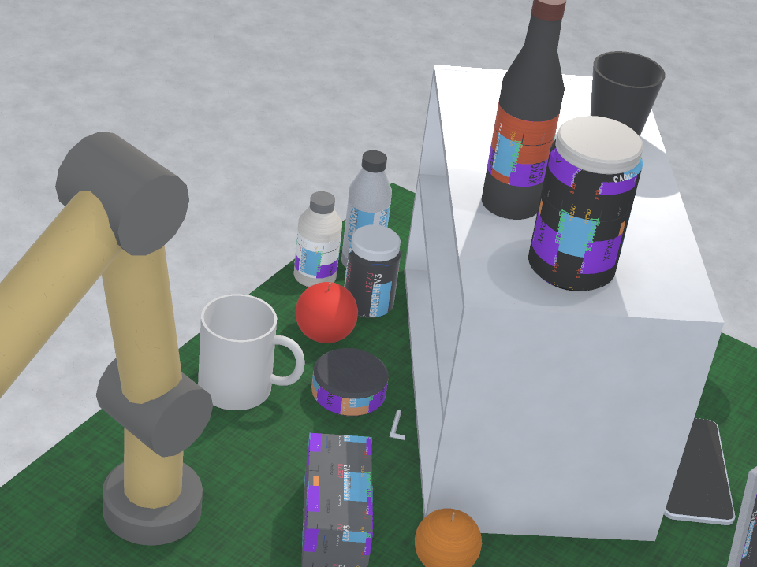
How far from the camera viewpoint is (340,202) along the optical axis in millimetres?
3668

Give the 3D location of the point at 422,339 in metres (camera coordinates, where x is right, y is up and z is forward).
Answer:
(0.052, -0.066, 1.806)

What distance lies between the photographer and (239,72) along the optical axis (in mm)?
4104

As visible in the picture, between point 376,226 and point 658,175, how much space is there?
369 mm

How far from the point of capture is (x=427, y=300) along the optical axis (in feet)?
6.12

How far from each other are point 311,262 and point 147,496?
449 mm

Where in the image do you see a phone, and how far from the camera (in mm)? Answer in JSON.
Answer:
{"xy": [702, 479], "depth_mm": 1666}

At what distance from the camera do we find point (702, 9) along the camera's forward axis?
470.8 centimetres

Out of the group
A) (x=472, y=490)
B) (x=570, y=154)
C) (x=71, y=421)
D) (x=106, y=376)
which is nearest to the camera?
(x=570, y=154)

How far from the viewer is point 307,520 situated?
4.825 ft

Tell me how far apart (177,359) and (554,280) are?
36.0 cm

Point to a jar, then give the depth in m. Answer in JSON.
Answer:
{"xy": [586, 203], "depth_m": 1.362}

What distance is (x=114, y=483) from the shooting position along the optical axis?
1.53 meters

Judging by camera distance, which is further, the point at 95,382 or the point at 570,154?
the point at 95,382

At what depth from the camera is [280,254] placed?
347.8cm

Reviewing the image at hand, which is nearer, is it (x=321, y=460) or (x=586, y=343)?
(x=586, y=343)

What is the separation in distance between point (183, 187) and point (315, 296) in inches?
20.04

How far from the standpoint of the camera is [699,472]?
167.6cm

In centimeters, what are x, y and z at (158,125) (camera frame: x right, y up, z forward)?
(-55.8, 40.2, 385.4)
